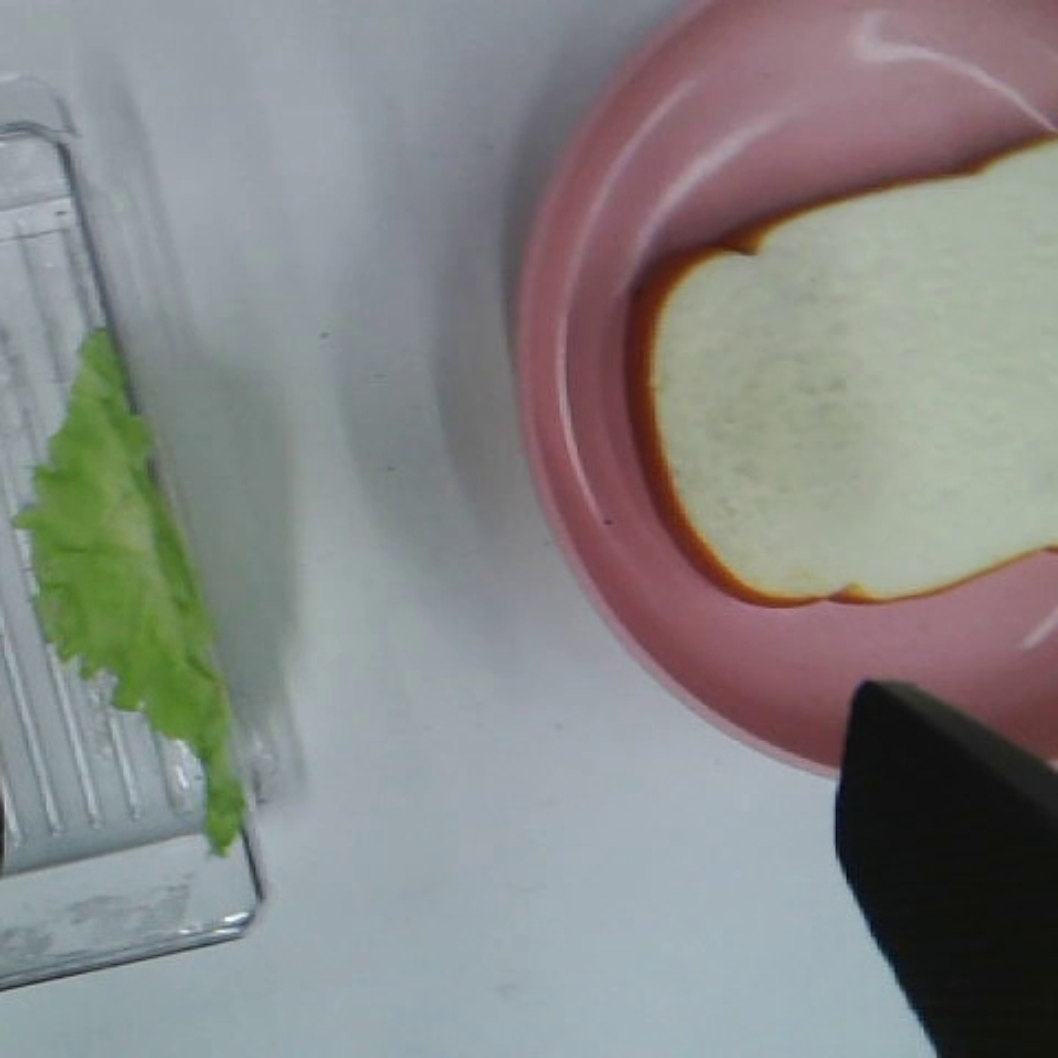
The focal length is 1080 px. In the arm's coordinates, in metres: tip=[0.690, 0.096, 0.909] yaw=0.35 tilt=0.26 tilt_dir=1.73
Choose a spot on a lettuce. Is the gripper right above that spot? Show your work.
Lettuce: at (122, 607)
Spot straight below the gripper: (372, 524)
Gap right in the image ≈ -0.064 m
Gap up in the image ≈ -0.020 m
Image right, in the arm's axes = (cos(yaw), sin(yaw)) = (cos(0.35), sin(0.35)) = (0.939, 0.343)
Image up, in the arm's axes = (-sin(yaw), cos(yaw)) = (-0.343, 0.939)
Move = gap right × image right + gap up × image up = -0.064 × (0.939, 0.343) + (-0.020) × (-0.343, 0.939) = (-0.053, -0.041) m
New position = tip + move = (0.690, 0.096) + (-0.053, -0.041) = (0.637, 0.055) m
Distance to move = √((-0.053)² + (-0.041)²) = 0.067 m
Lined up (within 0.02 m)? 0.067 ≥ 0.02, so no
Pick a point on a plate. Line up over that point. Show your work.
Plate: at (763, 109)
Spot straight below the gripper: (372, 524)
Gap right in the image ≈ 0.099 m
Gap up in the image ≈ 0.112 m
Image right, in the arm's axes = (cos(yaw), sin(yaw)) = (cos(0.35), sin(0.35)) = (0.939, 0.343)
Image up, in the arm's axes = (-sin(yaw), cos(yaw)) = (-0.343, 0.939)
Move = gap right × image right + gap up × image up = 0.099 × (0.939, 0.343) + 0.112 × (-0.343, 0.939) = (0.055, 0.139) m
New position = tip + move = (0.690, 0.096) + (0.055, 0.139) = (0.745, 0.235) m
Distance to move = √(0.055² + 0.139²) = 0.149 m
Lined up before moving (within 0.02 m)? 0.149 ≥ 0.02, so no
